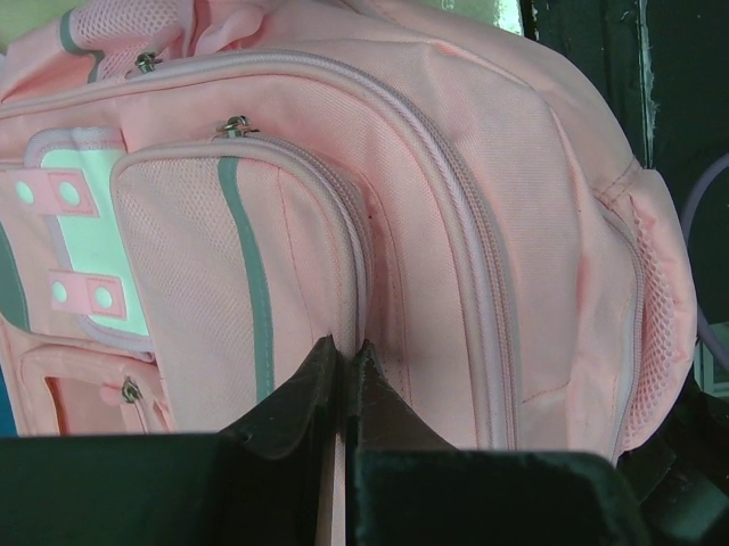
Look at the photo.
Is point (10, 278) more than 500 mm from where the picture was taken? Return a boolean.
False
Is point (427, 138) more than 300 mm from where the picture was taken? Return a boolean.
False
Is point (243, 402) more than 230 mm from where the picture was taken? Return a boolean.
False
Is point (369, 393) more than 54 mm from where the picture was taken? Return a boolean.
True
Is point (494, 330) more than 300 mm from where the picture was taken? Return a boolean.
False
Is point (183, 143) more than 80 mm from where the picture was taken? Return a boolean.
True
